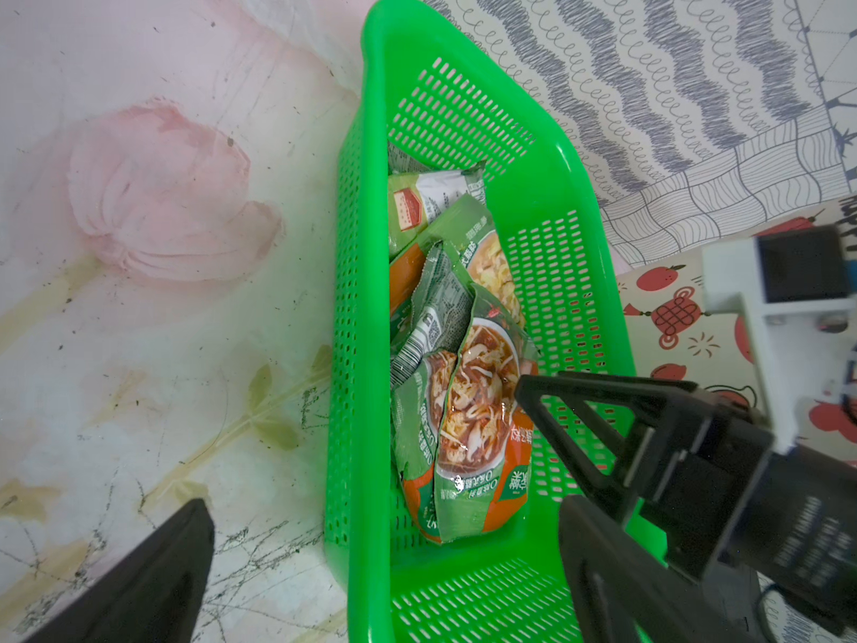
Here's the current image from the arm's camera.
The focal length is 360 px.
Input: Answer left or right: which side of the hand is the green packet at (433, 329) on in the photo?
Output: right
Input: Would you say the claw sits to the left of the green basket at (483, 588)? (Y/N)
Output: Y
Input: For reaching the green basket at (483, 588), does the green packet at (433, 329) go up or down in the picture?
Output: down
